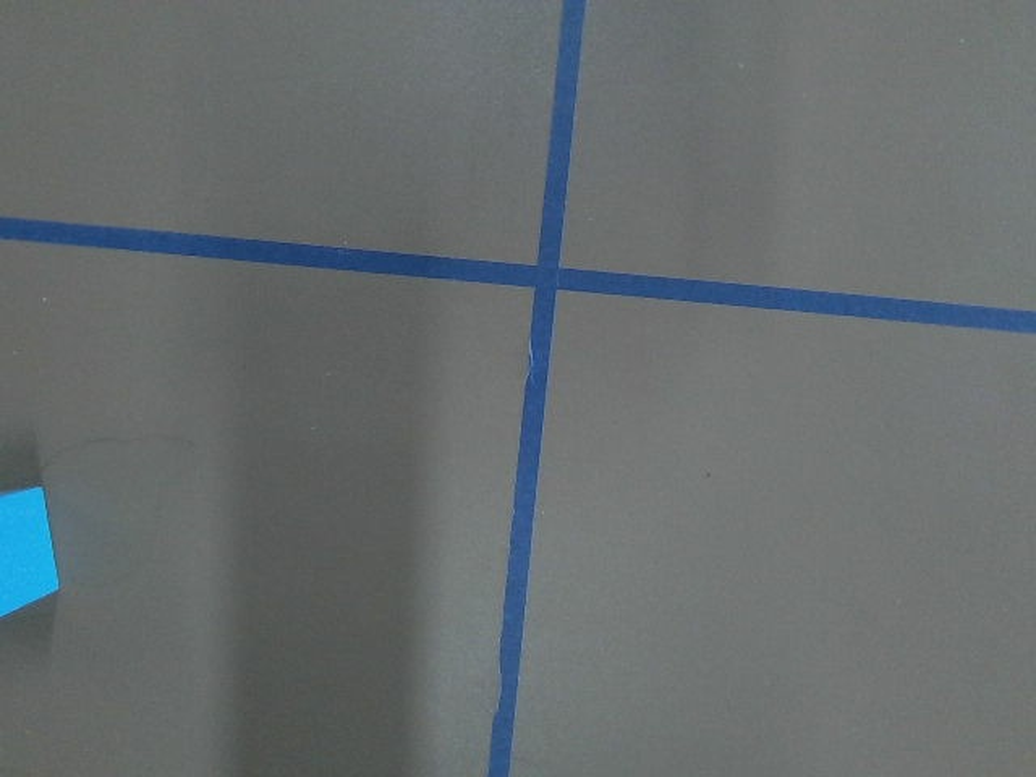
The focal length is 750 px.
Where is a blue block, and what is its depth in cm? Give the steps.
Location: (26, 549)
Edge pixels: (29, 489), (29, 602)
Apparent size = 602 - 489 = 113 px
Physical size ≈ 5.1 cm
Distance = focal length * physical size / apparent size = 750 * 5.1 / 113 = 33.8 cm
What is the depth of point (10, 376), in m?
0.35
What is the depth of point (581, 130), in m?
0.34
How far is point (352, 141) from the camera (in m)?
0.34
